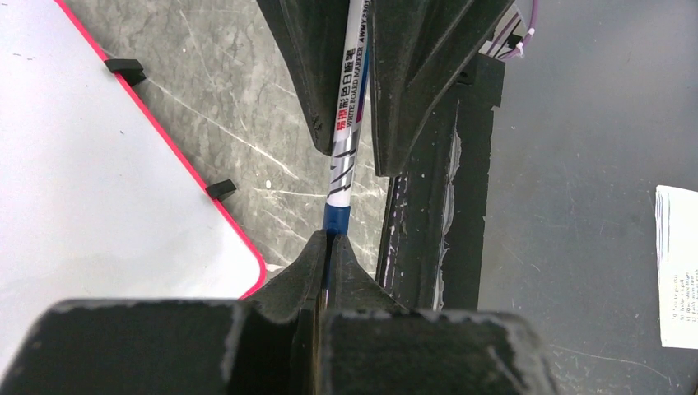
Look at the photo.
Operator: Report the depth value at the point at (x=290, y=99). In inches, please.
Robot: 15.8in
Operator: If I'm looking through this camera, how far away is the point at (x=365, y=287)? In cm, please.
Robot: 8.8cm
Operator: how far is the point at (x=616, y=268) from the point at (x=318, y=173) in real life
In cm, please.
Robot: 41.4cm
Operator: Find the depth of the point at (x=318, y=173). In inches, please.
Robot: 15.6in
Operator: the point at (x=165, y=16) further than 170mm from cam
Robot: yep
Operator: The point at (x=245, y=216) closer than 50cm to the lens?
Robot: yep
